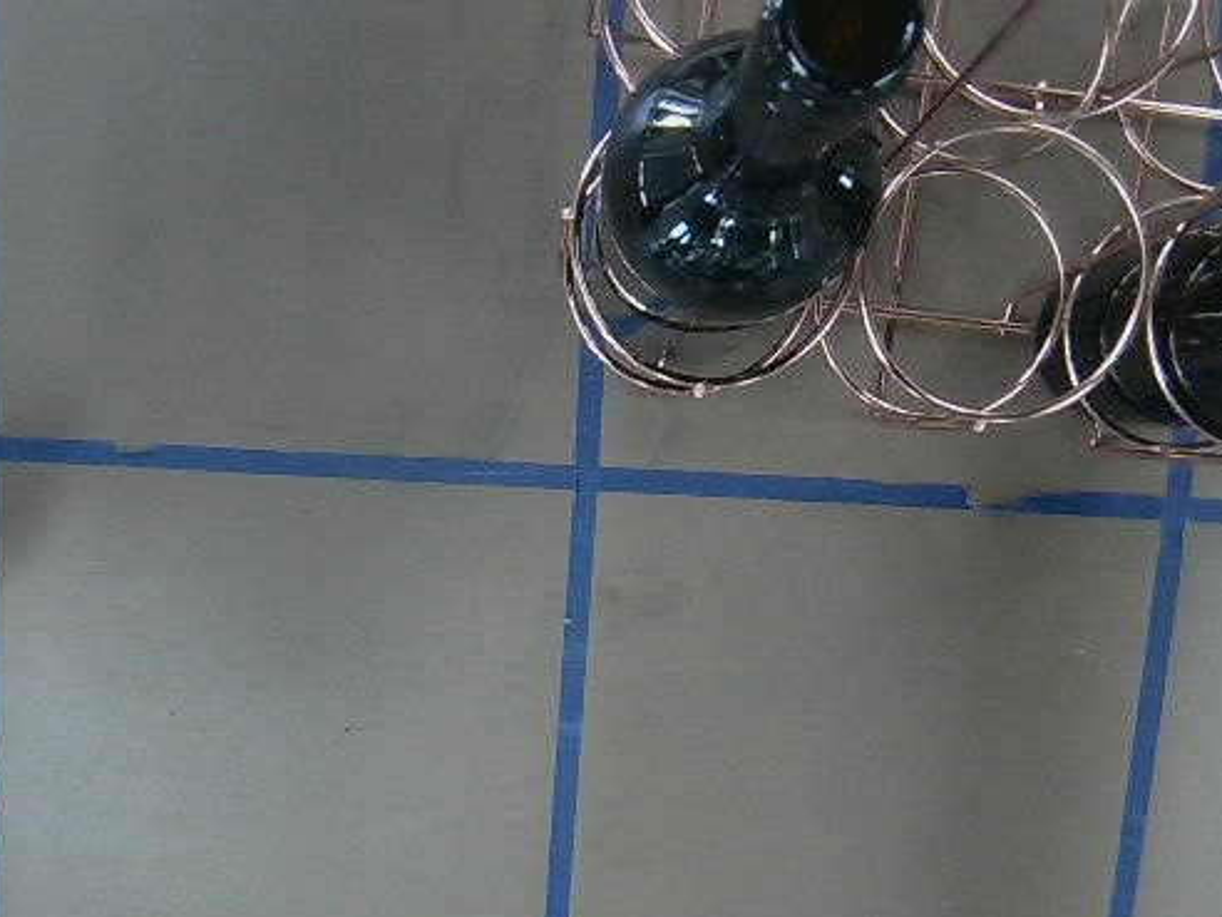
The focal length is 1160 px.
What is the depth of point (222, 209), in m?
0.45
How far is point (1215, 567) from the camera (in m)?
0.47
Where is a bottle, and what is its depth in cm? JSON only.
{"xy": [741, 172], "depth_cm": 26.1}
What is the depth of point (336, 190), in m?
0.45
